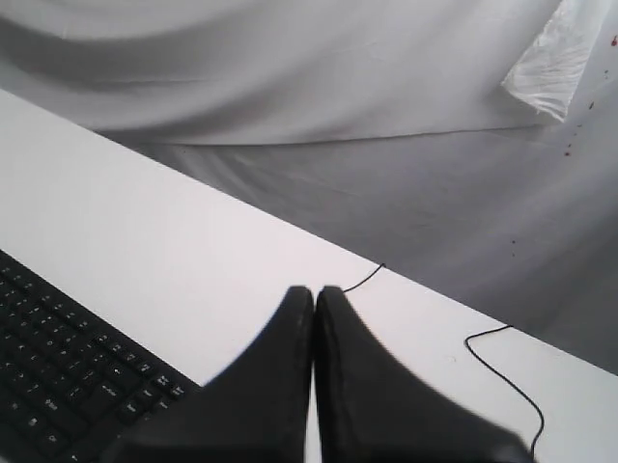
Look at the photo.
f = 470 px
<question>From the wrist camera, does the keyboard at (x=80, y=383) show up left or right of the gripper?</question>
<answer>left</answer>
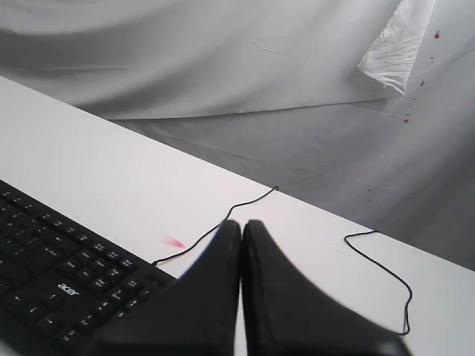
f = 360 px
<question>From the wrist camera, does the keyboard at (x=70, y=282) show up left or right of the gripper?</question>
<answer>left</answer>
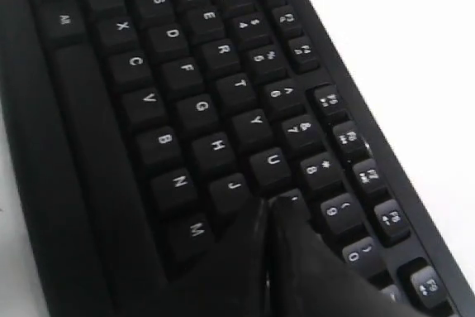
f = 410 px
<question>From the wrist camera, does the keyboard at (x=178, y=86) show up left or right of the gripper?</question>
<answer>left</answer>
